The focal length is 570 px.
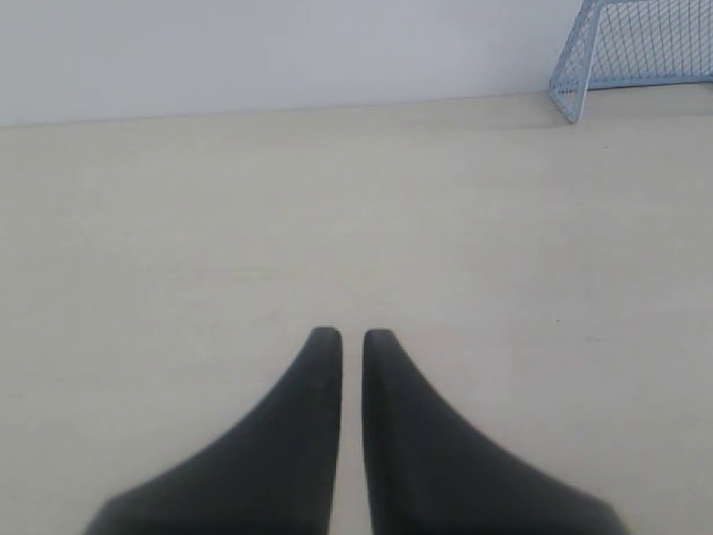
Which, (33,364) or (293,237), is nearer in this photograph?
(33,364)

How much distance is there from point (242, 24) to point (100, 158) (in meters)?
0.208

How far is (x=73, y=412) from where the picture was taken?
34.7 centimetres

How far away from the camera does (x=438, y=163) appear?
54.1 centimetres

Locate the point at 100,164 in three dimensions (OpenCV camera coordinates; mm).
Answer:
(-267, -108, 597)

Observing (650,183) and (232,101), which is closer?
(650,183)

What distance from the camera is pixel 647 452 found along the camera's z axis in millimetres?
289

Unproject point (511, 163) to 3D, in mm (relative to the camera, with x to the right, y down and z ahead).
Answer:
(145, -97, 529)

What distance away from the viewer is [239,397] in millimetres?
344

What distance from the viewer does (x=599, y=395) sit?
0.318 meters

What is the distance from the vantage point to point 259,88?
2.152 feet

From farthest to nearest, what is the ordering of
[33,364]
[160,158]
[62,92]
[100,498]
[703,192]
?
[62,92]
[160,158]
[703,192]
[33,364]
[100,498]

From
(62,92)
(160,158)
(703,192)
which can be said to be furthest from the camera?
(62,92)

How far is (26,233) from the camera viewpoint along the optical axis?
50.1 cm

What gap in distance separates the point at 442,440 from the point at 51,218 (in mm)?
529

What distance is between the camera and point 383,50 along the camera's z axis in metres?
0.630

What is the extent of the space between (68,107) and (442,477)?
72.8 centimetres

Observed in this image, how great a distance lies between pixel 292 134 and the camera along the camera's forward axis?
618 mm

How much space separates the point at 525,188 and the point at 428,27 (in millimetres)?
239

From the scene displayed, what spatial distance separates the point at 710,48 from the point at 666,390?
46.5 centimetres

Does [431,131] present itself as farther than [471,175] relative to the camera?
Yes

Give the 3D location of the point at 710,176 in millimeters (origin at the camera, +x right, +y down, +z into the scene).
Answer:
(295, -76, 477)

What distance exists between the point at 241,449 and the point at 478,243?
1.250 ft
